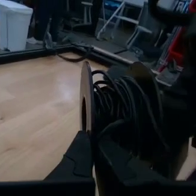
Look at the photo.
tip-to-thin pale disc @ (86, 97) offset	left by 0 inches; up by 1 inch; forward by 1 inch
